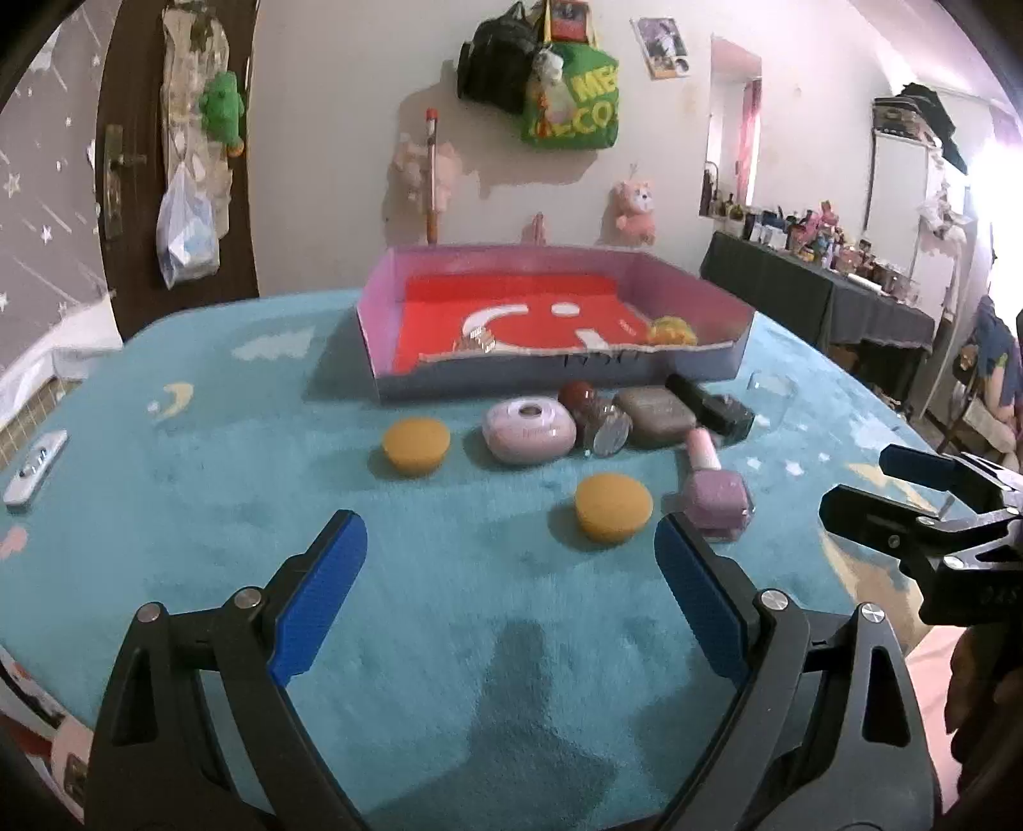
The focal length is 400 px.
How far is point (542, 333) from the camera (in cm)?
37.2
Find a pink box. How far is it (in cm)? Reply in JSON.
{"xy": [655, 289], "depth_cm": 43.5}
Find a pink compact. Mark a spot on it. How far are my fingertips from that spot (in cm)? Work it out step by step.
Where the fingertips would meet: at (507, 511), depth: about 13.1 cm
Pink compact: at (523, 431), depth: about 20.8 cm
Ahead = object depth - fingertip depth = 20.8 - 13.1 = 7.7 cm
Right of the fingertips: about 0.8 cm
Down from the fingertips: about -2.3 cm
Total distance = sqrt(ahead^2 + right^2 + down^2) = sqrt(7.7^2 + 0.8^2 + (-2.3)^2) = 8.1 cm
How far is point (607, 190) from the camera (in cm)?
126.2
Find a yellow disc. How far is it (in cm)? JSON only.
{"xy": [612, 503], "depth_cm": 17.4}
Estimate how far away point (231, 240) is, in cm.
97.9
